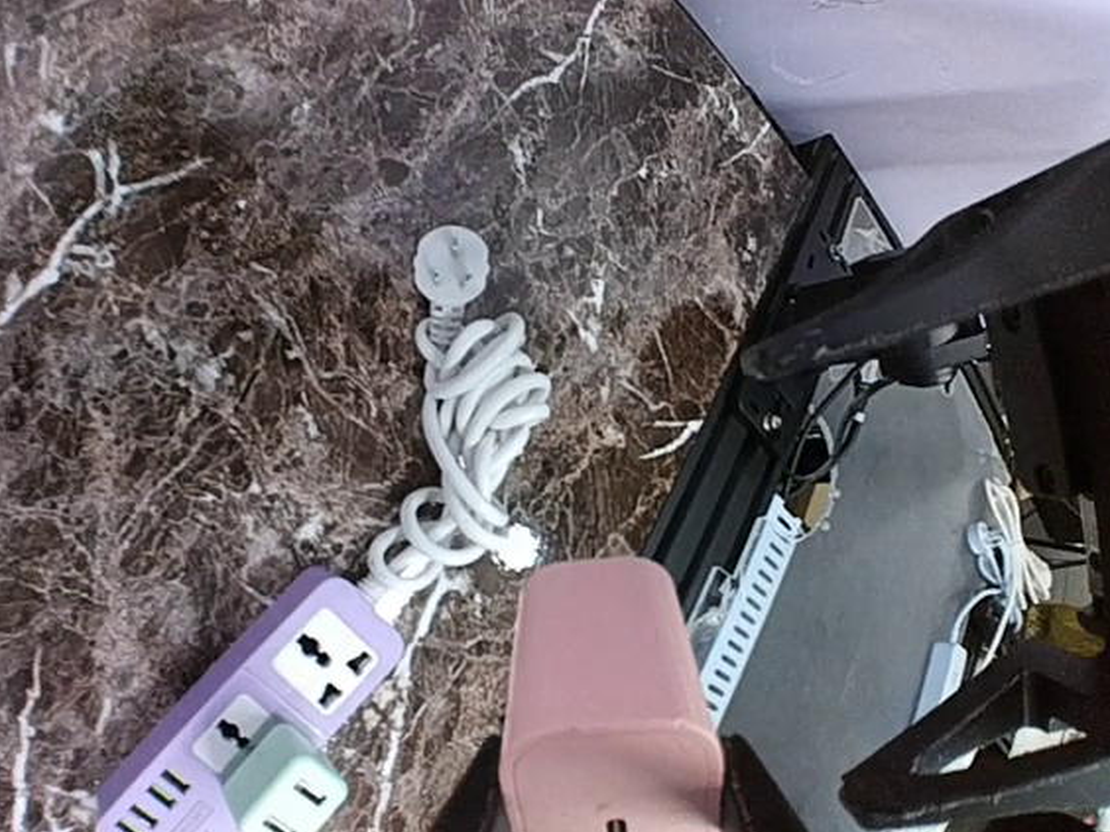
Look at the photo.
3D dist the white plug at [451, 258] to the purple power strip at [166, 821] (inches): 10.4
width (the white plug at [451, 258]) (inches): 1.3
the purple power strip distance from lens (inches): 7.4
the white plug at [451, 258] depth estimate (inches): 11.1
